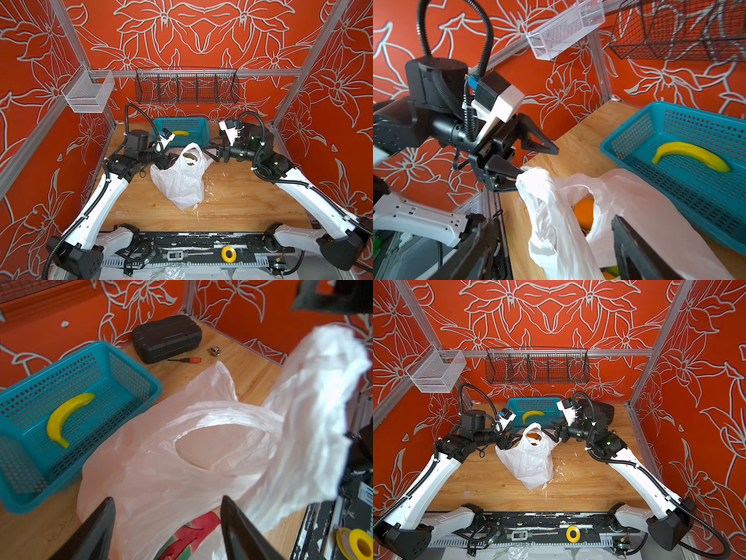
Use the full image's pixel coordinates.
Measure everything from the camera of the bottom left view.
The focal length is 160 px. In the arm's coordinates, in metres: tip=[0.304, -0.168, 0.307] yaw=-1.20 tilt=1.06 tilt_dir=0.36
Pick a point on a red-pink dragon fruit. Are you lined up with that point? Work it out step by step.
Red-pink dragon fruit: at (192, 532)
Going straight down, the gripper lands at: (162, 522)
Offset right in the picture: about 0.048 m
Offset up in the picture: about -0.017 m
Picture right, in the arm's axes = (cos(yaw), sin(yaw)) = (cos(-1.20), sin(-1.20)) = (0.362, -0.932)
Picture up, in the arm's axes = (-sin(yaw), cos(yaw)) = (0.932, 0.362)
Move = offset right * picture right + offset up * picture up = 0.048 * (0.362, -0.932) + (-0.017) * (0.932, 0.362) = (0.002, -0.051) m
Target = tip + move = (0.304, -0.168) + (0.002, -0.051) = (0.306, -0.219) m
Distance to move = sqrt(0.002^2 + (-0.051)^2) = 0.051 m
Lined up (within 0.02 m)? 0.051 >= 0.02, so no
